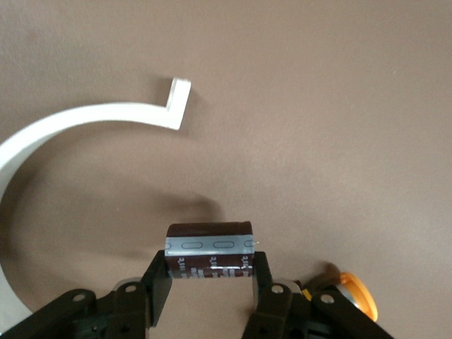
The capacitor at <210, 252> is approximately 2.9 cm in width.
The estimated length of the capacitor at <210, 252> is 4.6 cm.
